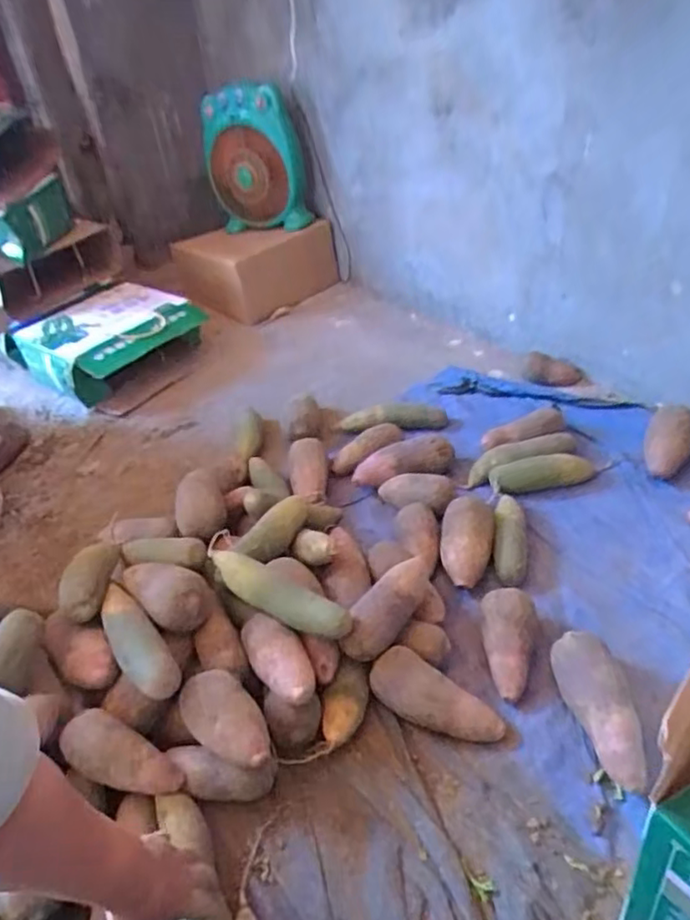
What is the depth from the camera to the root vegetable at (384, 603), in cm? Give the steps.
Opposite edges: (426, 565), (344, 653)
Physical size across the line of sight ≈ 16.6 cm
Size in pixels = sqrt((426 - 344)^2 + (653 - 565)^2) = 120 px
Focal length ≈ 630 px
Depth = focal length * physical size / size in pixels = 630 * 16.6 / 120 = 87.2 cm
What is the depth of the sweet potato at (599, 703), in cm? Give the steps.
Opposite edges: (566, 631), (645, 790)
Physical size across the line of sight ≈ 22.1 cm
Size in pixels = sqrt((645 - 566)^2 + (790 - 631)^2) = 178 px
Depth = focal length * physical size / size in pixels = 630 * 22.1 / 178 = 78.2 cm
